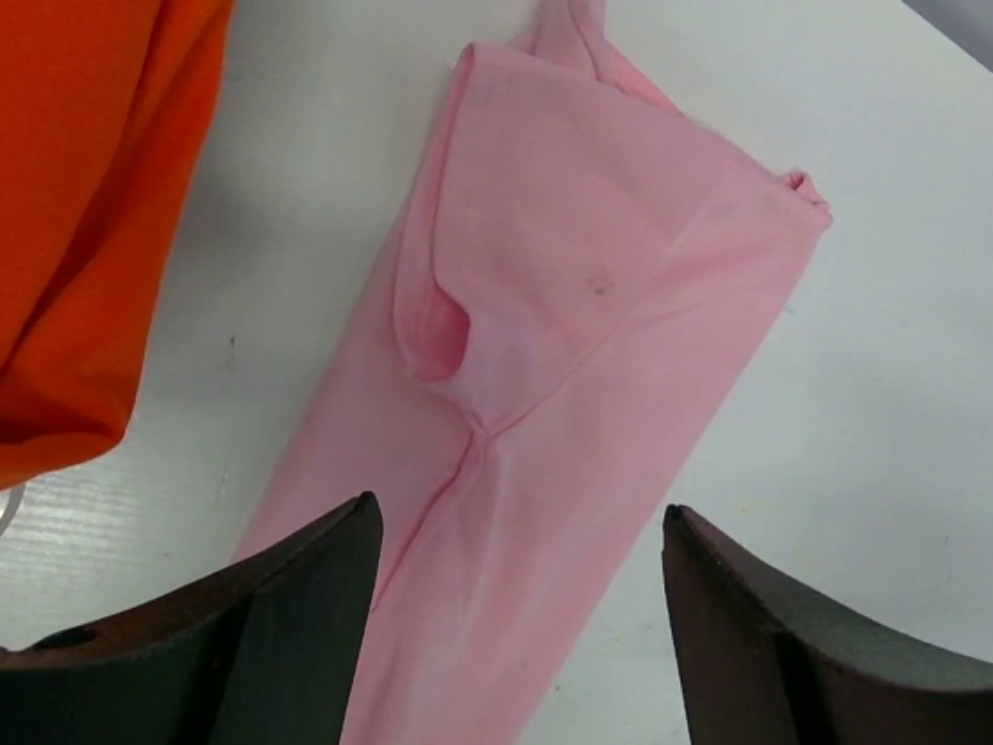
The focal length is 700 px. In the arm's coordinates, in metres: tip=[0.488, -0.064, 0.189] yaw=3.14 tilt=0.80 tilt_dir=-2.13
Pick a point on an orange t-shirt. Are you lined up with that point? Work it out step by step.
Orange t-shirt: pixel (86, 179)
Spot straight below the gripper: (344, 393)
Offset right in the picture ≈ -0.075 m
Offset up in the picture ≈ 0.069 m
Picture right, in the arm's axes = (cos(yaw), sin(yaw)) = (cos(3.14), sin(3.14)) = (-1.000, 0.002)
Picture up, in the arm's axes = (-sin(yaw), cos(yaw)) = (-0.002, -1.000)
Move = offset right * picture right + offset up * picture up = -0.075 * (-1.000, 0.002) + 0.069 * (-0.002, -1.000) = (0.075, -0.069) m
Target = tip + move = (0.488, -0.064) + (0.075, -0.069) = (0.563, -0.133) m
Distance to move = sqrt(0.075^2 + (-0.069)^2) = 0.102 m
Lined up (within 0.02 m)? 0.102 >= 0.02, so no
